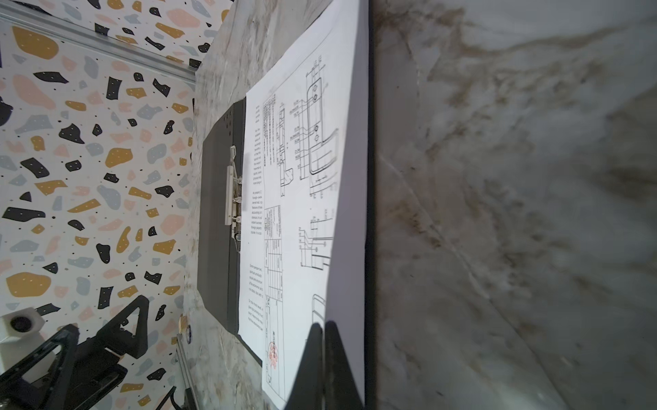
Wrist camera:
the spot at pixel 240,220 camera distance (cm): 30.3
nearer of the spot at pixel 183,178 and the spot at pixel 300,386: spot at pixel 300,386
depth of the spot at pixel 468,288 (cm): 9.9
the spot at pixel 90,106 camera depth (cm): 56.2
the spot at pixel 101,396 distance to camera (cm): 27.3
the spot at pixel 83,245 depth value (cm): 56.8
